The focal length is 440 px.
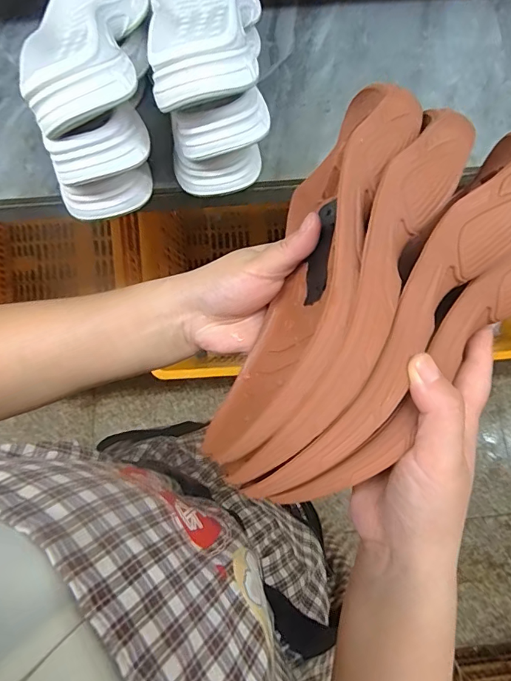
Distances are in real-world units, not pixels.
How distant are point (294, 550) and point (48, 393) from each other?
245 mm

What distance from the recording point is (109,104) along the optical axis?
37.6 centimetres

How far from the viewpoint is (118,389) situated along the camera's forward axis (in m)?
1.450

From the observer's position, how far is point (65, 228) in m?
1.412

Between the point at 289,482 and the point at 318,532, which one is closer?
the point at 289,482

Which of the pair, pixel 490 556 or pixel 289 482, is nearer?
pixel 289 482

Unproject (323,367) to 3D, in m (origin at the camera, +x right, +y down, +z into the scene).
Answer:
(0.034, 0.013, 0.209)

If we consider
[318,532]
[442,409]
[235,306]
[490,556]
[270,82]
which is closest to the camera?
[442,409]

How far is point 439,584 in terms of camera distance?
212mm

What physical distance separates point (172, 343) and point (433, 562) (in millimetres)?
209

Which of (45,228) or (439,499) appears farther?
(45,228)

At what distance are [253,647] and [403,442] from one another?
0.120 m

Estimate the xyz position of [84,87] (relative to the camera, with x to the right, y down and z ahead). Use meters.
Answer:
(-0.131, -0.197, 0.361)

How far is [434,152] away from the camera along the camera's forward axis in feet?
0.760

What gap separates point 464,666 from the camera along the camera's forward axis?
1.039 meters

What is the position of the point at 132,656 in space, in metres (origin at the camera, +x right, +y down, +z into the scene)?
(-0.043, 0.113, 0.161)

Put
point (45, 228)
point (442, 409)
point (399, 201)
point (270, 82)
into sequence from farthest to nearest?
point (45, 228), point (270, 82), point (399, 201), point (442, 409)

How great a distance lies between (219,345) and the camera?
0.307 metres

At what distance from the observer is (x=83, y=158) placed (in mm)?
403

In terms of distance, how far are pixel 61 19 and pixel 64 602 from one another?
21.25 inches

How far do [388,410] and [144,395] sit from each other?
50.72 inches

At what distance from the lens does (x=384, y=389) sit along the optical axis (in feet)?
0.675
